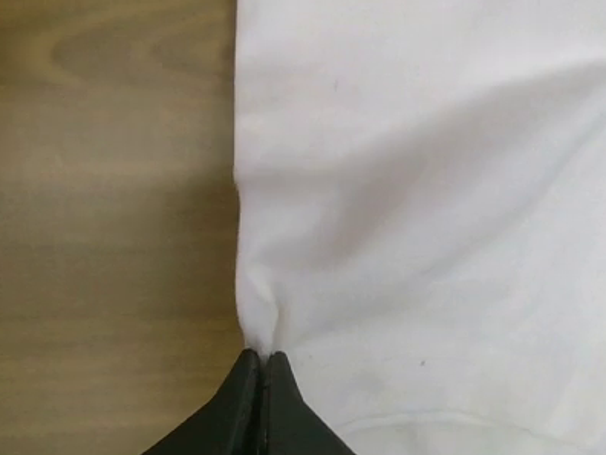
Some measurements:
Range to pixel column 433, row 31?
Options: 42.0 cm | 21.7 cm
21.7 cm
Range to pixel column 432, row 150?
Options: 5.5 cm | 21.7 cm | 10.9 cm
21.7 cm
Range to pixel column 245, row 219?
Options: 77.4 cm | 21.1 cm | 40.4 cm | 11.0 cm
21.1 cm
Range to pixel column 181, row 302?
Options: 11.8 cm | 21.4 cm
21.4 cm
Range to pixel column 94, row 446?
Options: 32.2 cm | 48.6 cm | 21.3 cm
21.3 cm
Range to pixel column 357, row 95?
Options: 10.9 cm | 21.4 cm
21.4 cm
